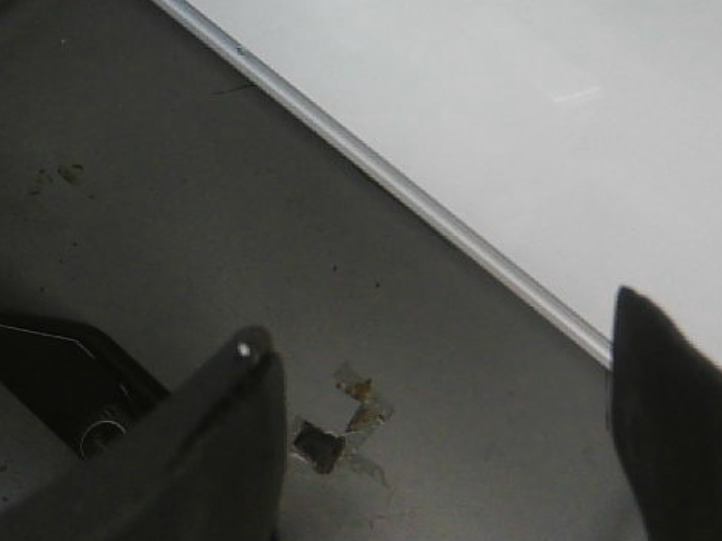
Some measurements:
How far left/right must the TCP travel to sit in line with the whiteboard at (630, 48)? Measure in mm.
right 85

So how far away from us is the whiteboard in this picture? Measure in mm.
356

